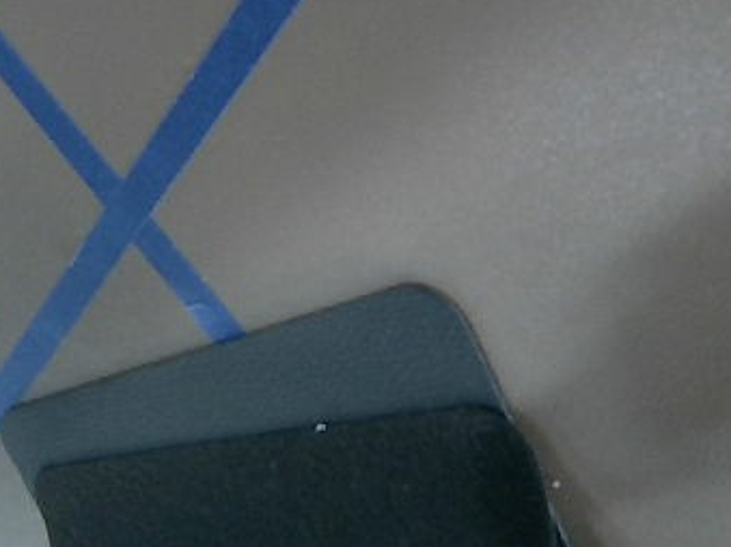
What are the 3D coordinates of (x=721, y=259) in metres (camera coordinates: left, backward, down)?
(-0.056, -0.158, -0.002)

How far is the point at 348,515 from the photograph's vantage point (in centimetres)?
22.1

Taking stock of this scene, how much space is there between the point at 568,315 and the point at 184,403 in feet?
0.35

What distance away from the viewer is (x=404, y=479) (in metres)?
0.21

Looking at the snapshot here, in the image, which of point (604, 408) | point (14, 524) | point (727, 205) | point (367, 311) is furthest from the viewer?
point (14, 524)

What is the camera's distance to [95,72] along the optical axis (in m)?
0.22

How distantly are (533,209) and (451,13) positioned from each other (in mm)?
37

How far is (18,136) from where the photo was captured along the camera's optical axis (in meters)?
0.24

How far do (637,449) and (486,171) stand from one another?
56mm

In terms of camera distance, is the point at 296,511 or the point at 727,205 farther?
the point at 296,511

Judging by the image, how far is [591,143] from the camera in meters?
0.16

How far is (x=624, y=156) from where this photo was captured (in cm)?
16.0

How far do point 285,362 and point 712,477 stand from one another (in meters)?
0.09

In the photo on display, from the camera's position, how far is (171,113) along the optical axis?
212mm

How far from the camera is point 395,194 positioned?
0.19 m

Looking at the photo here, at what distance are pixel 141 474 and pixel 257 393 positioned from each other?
5.2 cm

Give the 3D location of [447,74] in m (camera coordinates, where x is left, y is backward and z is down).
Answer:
(-0.014, -0.171, -0.035)

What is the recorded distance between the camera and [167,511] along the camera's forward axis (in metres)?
0.26

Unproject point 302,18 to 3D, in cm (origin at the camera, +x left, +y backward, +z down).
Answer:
(1.2, -18.3, -4.8)

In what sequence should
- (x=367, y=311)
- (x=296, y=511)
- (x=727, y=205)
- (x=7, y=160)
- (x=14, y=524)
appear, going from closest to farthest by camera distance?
(x=727, y=205), (x=367, y=311), (x=296, y=511), (x=7, y=160), (x=14, y=524)

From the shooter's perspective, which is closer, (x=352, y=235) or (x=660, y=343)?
(x=660, y=343)

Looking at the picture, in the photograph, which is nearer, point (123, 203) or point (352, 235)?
point (352, 235)

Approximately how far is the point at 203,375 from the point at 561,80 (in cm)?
11.8
